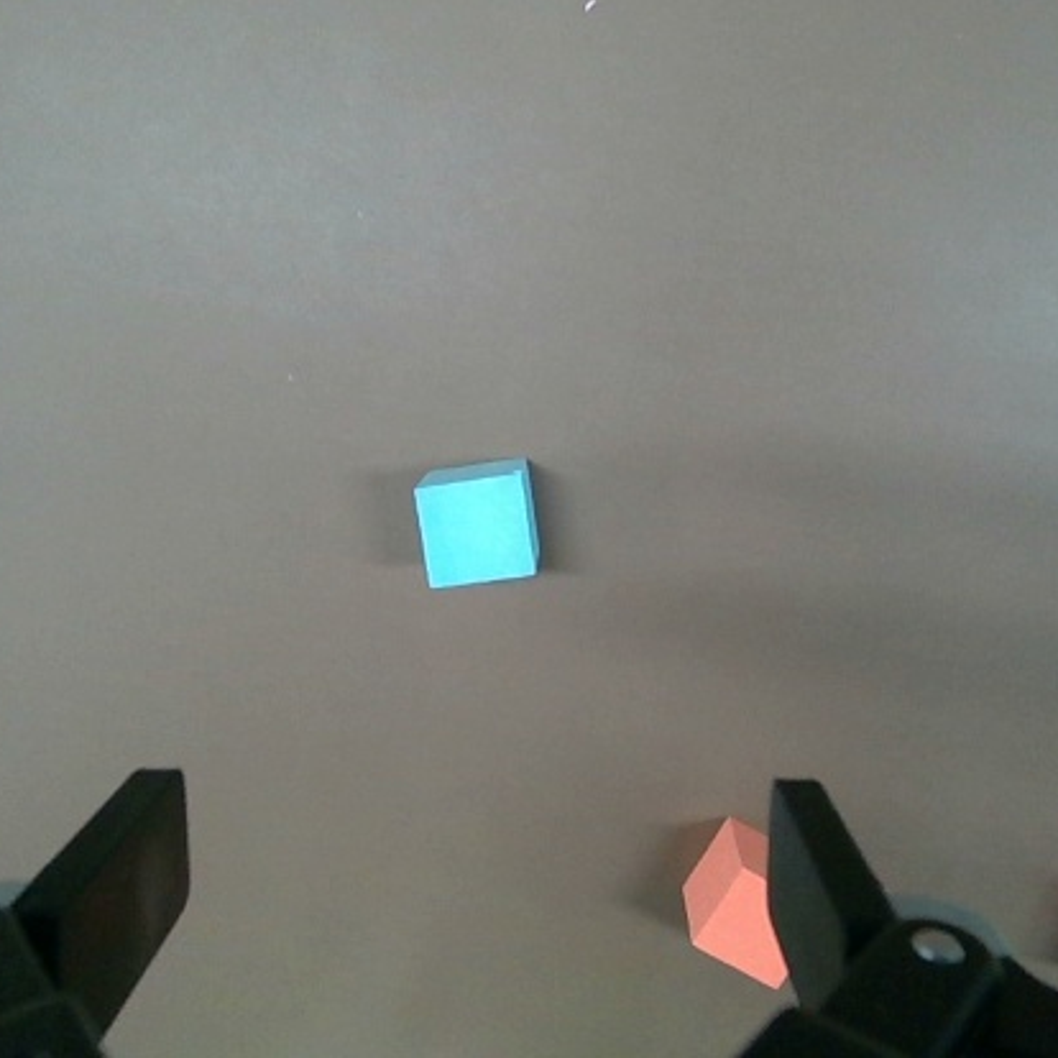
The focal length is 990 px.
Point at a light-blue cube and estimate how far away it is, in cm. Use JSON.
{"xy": [479, 535], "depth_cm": 56.0}
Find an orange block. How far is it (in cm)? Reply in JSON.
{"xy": [724, 893], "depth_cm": 58.9}
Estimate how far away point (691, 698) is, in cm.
63.0
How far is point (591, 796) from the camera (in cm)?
64.3
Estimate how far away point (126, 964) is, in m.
0.128
